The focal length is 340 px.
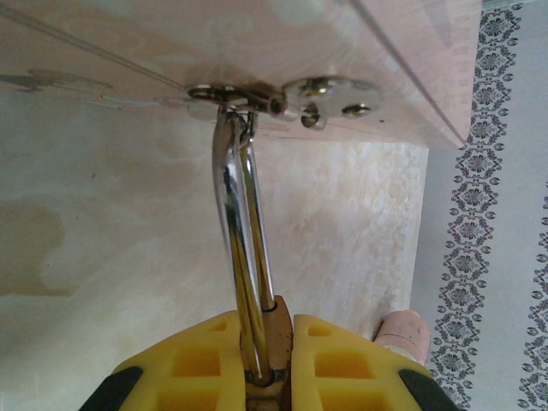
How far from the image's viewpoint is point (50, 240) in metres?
0.091

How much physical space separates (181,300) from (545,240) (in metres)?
0.623

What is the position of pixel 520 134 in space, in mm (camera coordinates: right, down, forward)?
(422, -123, 558)

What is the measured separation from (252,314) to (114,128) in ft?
0.239

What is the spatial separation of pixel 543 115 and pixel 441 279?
319 mm

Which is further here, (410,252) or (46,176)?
(410,252)

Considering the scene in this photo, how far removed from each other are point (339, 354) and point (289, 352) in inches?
0.43

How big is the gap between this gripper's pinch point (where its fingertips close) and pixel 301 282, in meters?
0.130

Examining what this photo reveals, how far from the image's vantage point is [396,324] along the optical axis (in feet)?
1.263

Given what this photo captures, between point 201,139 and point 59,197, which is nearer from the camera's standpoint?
point 59,197

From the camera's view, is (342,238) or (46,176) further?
(342,238)

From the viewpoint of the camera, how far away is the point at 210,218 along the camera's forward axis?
142mm

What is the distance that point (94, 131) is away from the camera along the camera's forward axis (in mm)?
98

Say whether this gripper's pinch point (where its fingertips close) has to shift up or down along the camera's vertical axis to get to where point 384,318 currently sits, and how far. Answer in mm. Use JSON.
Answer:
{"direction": "down", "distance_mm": 105}

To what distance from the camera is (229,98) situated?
60 millimetres

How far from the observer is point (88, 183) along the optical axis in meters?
0.098

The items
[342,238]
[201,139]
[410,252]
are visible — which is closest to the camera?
[201,139]

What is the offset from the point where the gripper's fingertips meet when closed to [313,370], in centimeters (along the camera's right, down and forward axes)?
(0.8, -0.3, -3.0)

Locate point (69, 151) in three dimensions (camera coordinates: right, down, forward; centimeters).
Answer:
(-5.5, -1.6, 9.3)

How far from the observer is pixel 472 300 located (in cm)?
58.2

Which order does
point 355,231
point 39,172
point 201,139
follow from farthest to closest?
point 355,231
point 201,139
point 39,172

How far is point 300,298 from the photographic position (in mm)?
221

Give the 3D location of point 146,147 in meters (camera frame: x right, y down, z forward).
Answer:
(-0.041, -0.020, 0.113)

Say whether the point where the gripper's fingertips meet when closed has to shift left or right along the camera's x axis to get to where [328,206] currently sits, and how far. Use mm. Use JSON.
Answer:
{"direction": "right", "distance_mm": 42}

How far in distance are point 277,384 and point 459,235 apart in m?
0.630

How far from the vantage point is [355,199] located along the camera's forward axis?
0.949 ft

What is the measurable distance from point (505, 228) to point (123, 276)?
2.088ft
